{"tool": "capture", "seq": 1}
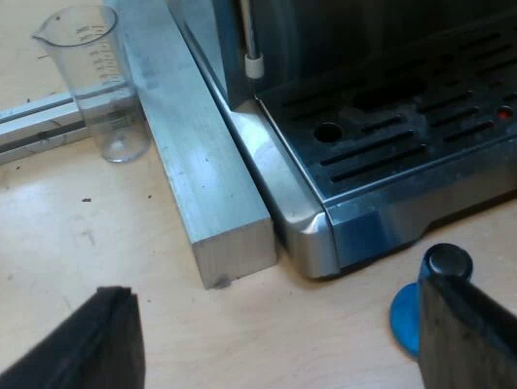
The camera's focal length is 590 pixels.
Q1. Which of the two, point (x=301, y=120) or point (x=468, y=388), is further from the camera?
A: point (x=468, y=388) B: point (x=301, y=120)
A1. B: point (x=301, y=120)

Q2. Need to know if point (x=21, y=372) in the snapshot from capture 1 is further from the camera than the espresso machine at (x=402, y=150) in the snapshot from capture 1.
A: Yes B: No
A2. B: No

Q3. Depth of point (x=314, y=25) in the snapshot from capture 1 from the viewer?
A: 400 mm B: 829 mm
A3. A: 400 mm

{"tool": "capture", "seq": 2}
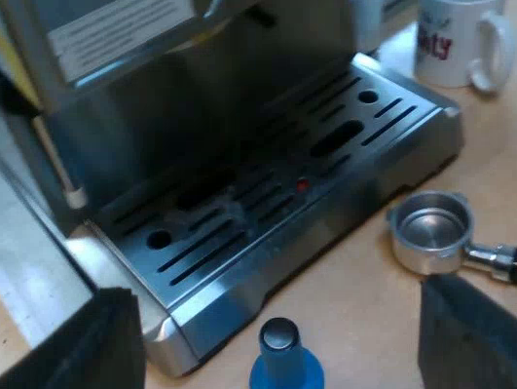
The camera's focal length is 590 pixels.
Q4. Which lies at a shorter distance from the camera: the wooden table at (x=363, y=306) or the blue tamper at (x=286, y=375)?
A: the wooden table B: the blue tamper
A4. B: the blue tamper

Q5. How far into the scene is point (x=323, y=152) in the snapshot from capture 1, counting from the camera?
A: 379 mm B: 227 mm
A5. A: 379 mm

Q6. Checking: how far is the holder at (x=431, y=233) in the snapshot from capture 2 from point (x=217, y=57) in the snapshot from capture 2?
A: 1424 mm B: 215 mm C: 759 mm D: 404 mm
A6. B: 215 mm

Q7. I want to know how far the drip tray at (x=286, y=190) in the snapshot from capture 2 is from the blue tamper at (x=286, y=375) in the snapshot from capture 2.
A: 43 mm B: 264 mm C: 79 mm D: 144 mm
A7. D: 144 mm

